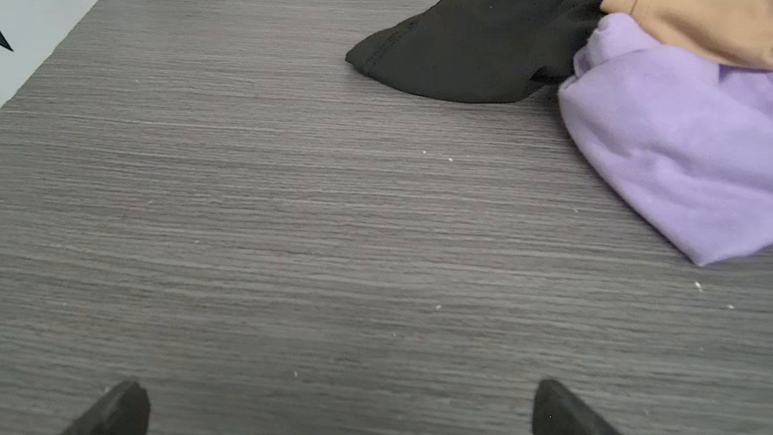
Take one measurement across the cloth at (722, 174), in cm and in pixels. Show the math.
Real size: about 9.5 cm
Opposite edges: (702, 264), (746, 69)
Size in the image = sqrt((746 - 702)^2 + (264 - 69)^2) = 200 px
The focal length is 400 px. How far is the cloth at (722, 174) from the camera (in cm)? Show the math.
Depth = focal length * real size / size in the image = 400 * 9.5 / 200 = 19.0 cm
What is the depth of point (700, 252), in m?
0.18
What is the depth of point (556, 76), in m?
0.24
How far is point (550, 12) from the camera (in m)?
0.27
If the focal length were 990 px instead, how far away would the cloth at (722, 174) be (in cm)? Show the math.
Depth = focal length * real size / size in the image = 990 * 9.5 / 200 = 47.0 cm
